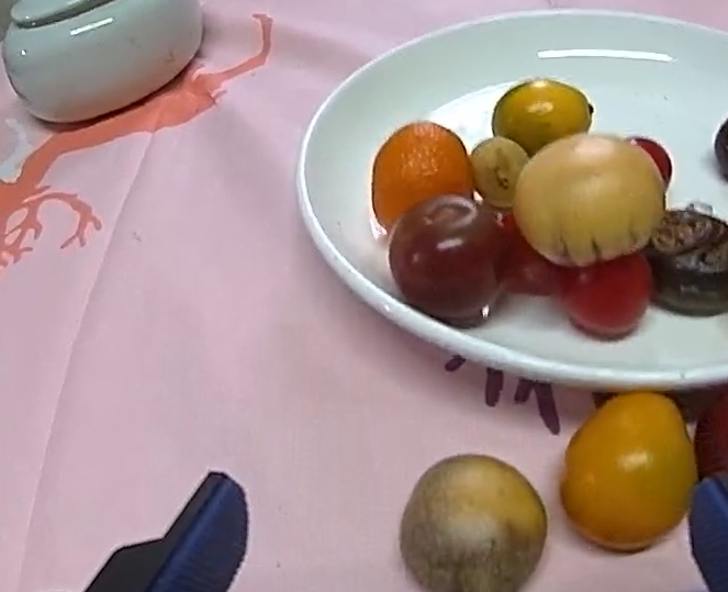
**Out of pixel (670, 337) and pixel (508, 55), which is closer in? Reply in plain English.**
Should be pixel (670, 337).

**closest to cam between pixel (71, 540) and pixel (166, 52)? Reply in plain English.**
That's pixel (71, 540).

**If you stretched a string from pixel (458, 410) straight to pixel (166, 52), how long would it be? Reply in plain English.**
About 0.302 m.

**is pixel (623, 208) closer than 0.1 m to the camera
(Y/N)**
N

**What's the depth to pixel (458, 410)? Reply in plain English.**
I'd estimate 0.214 m.

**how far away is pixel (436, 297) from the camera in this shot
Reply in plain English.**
It's about 0.204 m away.

